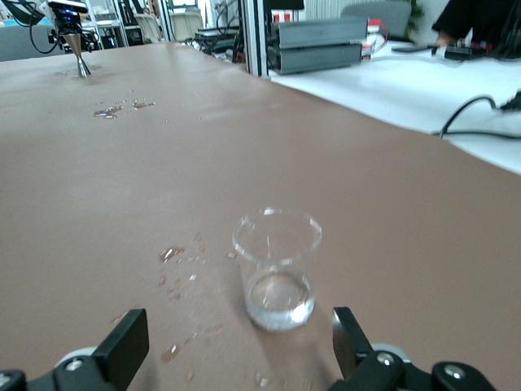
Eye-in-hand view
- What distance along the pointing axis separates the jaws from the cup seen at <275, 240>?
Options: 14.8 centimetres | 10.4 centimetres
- 10.4 centimetres
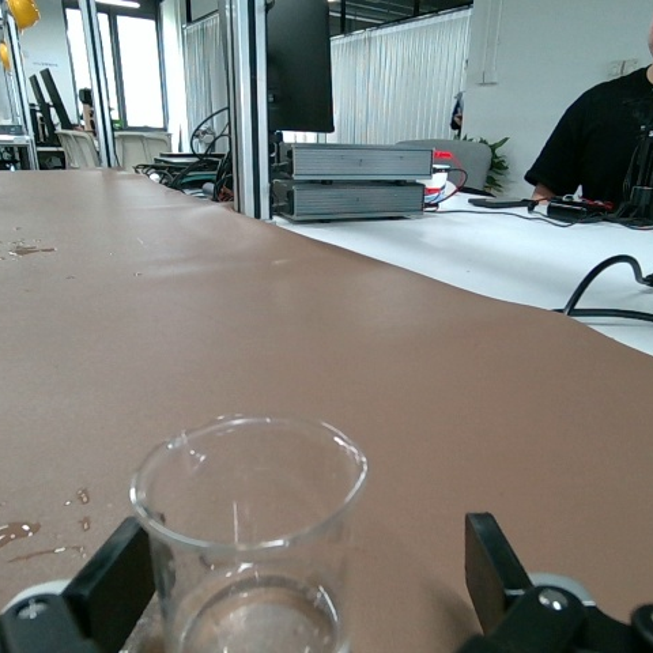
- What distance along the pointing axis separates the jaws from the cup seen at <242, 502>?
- 2.0 centimetres.
